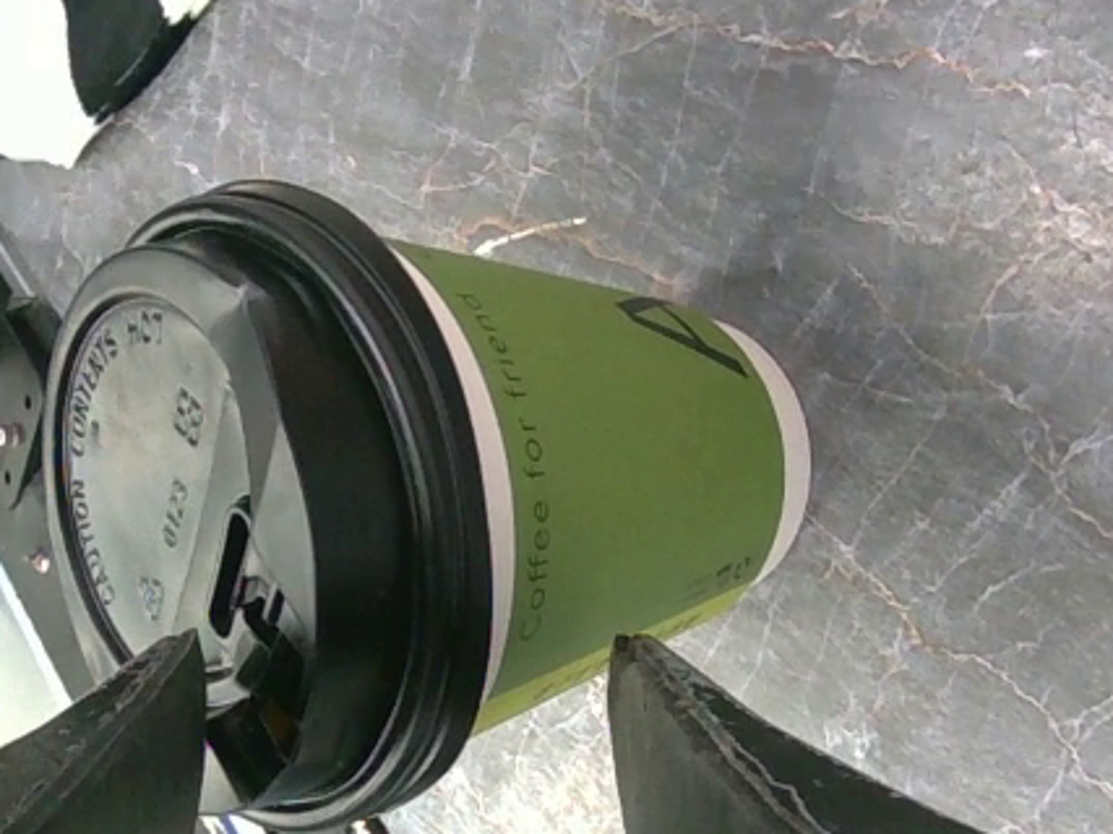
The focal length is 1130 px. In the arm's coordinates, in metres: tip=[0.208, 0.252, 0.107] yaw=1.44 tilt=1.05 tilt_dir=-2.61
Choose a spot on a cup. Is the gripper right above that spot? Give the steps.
Cup: at (420, 462)
Where the gripper would land: (407, 656)
Error right in the image ≈ 0.012 m
Error up in the image ≈ 0.027 m
Image right, in the arm's axes = (cos(yaw), sin(yaw)) = (cos(1.44), sin(1.44)) = (0.130, 0.991)
Image up, in the arm's axes = (-sin(yaw), cos(yaw)) = (-0.991, 0.130)
Move = error right × image right + error up × image up = 0.012 × (0.130, 0.991) + 0.027 × (-0.991, 0.130) = (-0.025, 0.015) m
Goal = tip + move = (0.208, 0.252) + (-0.025, 0.015) = (0.183, 0.267) m
Distance to move = √((-0.025)² + 0.015²) = 0.029 m
Lined up (within 0.02 m)? 0.029 ≥ 0.02, so no
